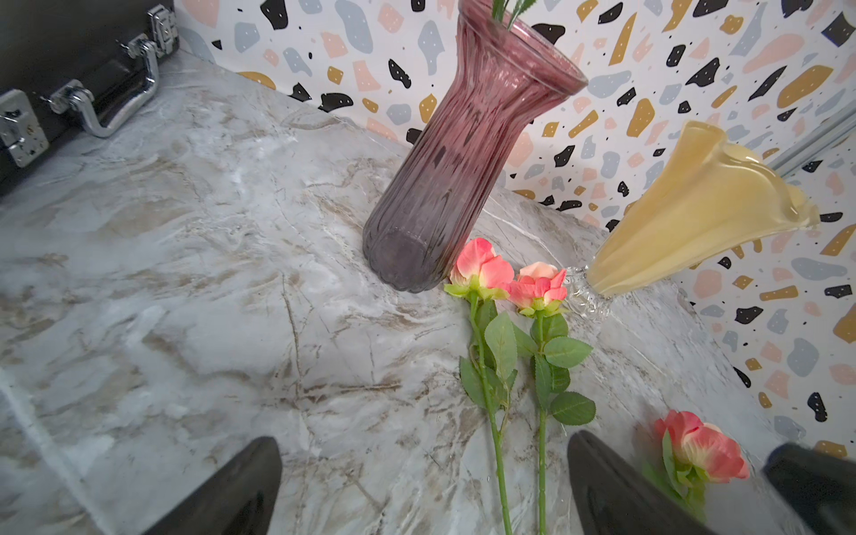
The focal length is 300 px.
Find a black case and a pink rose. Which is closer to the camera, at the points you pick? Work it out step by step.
Black case: pixel (63, 39), depth: about 22.9 cm
Pink rose: pixel (702, 448), depth: about 32.2 cm
Compare the depths: 22.9 < 32.2
Answer: black case
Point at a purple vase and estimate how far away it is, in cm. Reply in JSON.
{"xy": [515, 76], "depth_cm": 17.9}
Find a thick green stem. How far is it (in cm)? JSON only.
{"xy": [474, 296], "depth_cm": 33.0}
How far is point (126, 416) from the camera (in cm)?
17.5
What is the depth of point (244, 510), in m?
0.077
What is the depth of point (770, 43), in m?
0.448
